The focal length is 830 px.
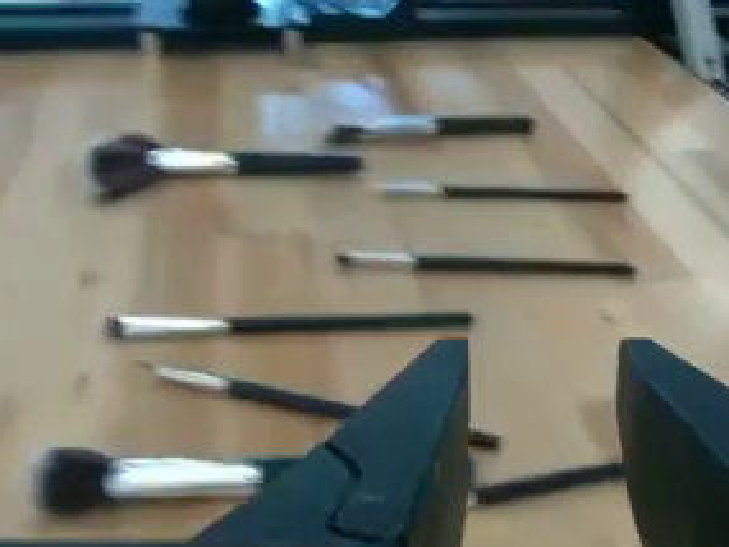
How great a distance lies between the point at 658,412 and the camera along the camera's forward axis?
85 millimetres

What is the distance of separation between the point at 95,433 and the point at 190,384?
0.038 m

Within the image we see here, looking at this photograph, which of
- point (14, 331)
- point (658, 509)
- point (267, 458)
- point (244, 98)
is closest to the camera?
point (658, 509)

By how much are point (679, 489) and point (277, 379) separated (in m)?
0.263

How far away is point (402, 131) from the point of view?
530 mm

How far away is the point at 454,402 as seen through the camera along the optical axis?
86mm

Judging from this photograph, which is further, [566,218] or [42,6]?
[42,6]

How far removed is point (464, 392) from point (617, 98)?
0.546 metres

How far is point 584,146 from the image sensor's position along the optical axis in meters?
0.514

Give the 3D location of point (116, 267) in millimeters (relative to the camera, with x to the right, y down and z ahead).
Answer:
(-114, -4, 404)

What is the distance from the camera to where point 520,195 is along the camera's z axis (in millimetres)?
458

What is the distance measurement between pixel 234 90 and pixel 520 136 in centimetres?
20.4

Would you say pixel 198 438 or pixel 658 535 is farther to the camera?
pixel 198 438

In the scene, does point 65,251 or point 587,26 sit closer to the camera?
point 65,251

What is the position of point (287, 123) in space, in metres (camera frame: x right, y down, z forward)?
(-0.048, -0.097, 0.542)

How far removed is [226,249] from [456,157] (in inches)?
6.36

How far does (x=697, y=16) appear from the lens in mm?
640

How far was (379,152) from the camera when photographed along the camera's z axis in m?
0.510

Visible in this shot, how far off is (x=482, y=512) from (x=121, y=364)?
157 mm

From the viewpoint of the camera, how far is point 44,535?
10.88 inches

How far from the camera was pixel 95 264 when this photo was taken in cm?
40.6

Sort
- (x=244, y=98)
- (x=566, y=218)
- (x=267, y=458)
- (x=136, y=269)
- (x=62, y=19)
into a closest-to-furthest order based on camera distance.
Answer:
(x=267, y=458) < (x=136, y=269) < (x=566, y=218) < (x=244, y=98) < (x=62, y=19)

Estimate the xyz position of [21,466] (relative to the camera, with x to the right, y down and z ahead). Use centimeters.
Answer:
(-11.5, 6.5, 30.1)
